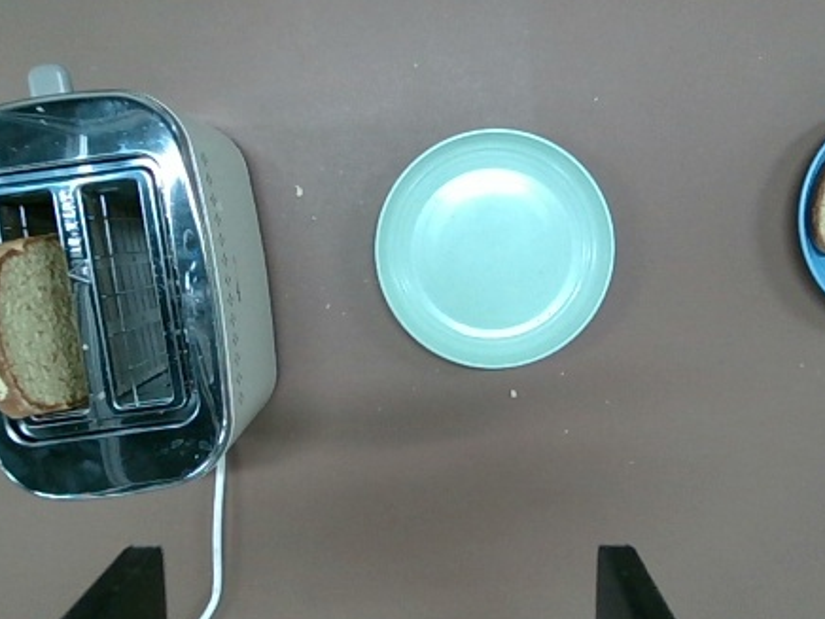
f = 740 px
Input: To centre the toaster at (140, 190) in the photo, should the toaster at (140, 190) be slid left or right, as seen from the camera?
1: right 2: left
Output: 1
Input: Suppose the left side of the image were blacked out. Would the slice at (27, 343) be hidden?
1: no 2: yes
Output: 2
